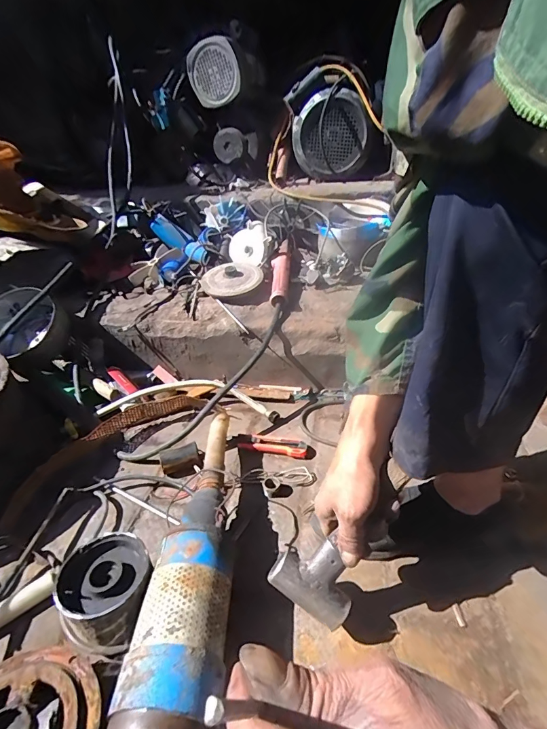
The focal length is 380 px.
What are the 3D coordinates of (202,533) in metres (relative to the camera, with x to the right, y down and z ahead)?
(-0.085, 0.203, 0.461)

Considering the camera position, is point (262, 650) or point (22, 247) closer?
point (262, 650)

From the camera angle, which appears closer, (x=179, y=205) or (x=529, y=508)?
(x=529, y=508)

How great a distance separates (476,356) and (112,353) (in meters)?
0.804

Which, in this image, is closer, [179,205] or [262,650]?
[262,650]

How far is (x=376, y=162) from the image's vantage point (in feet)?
4.066

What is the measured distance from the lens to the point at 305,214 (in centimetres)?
108.8

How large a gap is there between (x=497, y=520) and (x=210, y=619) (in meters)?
0.419

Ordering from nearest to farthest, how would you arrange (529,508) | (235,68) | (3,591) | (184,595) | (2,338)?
(184,595) < (3,591) < (529,508) < (2,338) < (235,68)

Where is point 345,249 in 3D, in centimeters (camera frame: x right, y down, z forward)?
(18.5, -29.4, 97.9)

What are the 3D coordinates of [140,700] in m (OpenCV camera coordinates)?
(-0.113, 0.287, 0.328)

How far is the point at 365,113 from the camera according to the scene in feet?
3.867

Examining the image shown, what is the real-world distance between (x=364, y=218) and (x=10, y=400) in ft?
3.206

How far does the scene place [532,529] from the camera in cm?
54.1

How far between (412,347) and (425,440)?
0.103 metres

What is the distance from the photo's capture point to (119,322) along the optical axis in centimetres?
87.2

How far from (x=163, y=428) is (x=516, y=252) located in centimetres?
67.5

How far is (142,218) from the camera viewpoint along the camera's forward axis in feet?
3.681

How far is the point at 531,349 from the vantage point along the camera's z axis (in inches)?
12.44

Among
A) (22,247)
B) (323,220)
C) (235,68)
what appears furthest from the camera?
(235,68)

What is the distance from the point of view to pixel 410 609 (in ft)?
1.556

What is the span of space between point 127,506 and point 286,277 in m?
0.599

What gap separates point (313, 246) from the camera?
3.638 ft
